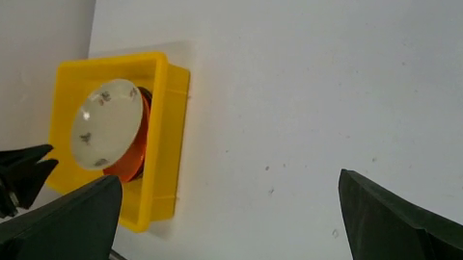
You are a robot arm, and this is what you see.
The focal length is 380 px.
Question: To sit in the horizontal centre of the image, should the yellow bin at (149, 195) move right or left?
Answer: right

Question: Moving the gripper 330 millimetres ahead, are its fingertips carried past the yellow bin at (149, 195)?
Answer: yes

